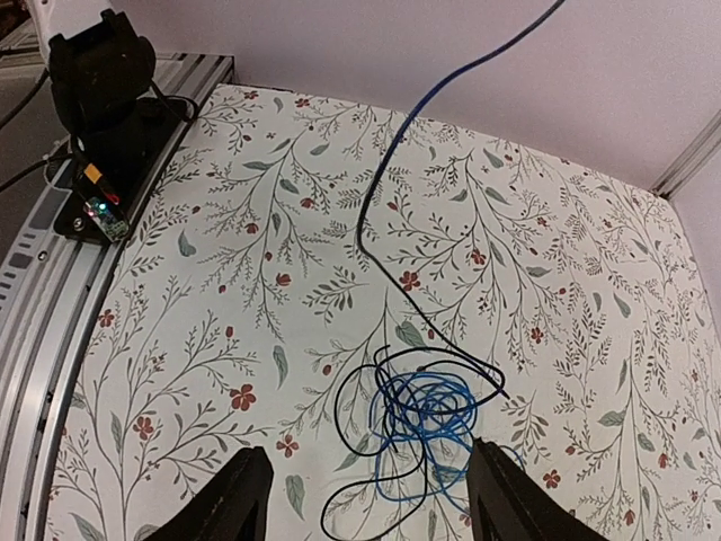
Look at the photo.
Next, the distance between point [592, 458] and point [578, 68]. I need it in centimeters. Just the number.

45.7

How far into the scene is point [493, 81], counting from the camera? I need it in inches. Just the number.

17.7

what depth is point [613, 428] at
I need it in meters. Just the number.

0.280

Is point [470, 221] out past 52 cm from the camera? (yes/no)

no

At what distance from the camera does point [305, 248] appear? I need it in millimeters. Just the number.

320

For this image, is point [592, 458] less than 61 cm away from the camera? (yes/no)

yes

